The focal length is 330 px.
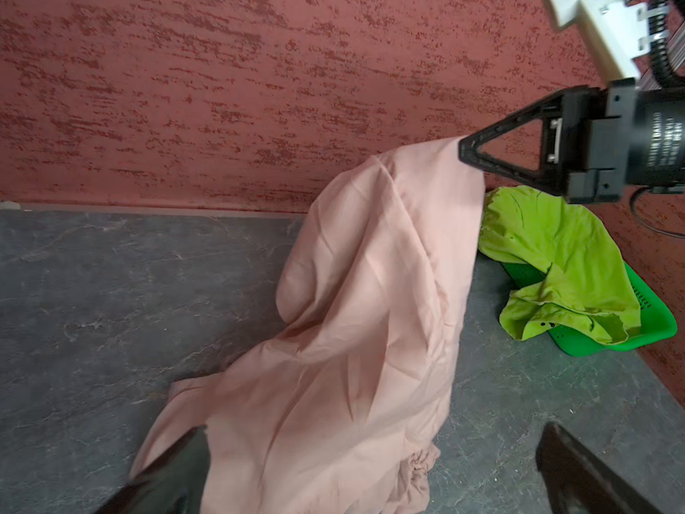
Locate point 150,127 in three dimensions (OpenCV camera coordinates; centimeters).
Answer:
(-28.7, -18.3, 53.3)

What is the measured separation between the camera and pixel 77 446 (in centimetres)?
37.0

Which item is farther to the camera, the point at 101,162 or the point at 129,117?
the point at 101,162

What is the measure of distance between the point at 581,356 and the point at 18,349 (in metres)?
0.84

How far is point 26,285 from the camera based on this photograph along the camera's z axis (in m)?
0.47

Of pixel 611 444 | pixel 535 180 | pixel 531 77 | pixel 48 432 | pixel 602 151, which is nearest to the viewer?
pixel 602 151

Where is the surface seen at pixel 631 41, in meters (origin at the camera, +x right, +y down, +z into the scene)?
(0.176, -0.123, 0.185)

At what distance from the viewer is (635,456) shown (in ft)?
1.62

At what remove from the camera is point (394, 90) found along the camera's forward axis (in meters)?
0.56

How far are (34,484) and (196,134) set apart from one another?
17.36 inches

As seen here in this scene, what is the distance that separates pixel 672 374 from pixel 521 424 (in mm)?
459

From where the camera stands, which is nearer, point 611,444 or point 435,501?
point 435,501

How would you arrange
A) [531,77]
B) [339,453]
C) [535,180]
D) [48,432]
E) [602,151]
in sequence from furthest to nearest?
[531,77] > [48,432] > [339,453] > [535,180] > [602,151]

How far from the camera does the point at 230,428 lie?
0.33 metres

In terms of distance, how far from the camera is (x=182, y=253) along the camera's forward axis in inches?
22.01

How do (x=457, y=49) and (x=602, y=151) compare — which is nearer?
(x=602, y=151)

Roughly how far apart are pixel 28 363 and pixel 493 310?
2.265 ft

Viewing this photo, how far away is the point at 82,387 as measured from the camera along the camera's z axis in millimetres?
406

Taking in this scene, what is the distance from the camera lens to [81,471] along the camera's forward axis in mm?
357

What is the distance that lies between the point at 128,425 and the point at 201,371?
85 mm

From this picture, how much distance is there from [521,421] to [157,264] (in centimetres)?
60.2

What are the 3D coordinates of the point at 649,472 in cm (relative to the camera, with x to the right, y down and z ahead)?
(48.4, 31.8, 48.2)

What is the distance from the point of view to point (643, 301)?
2.088 ft
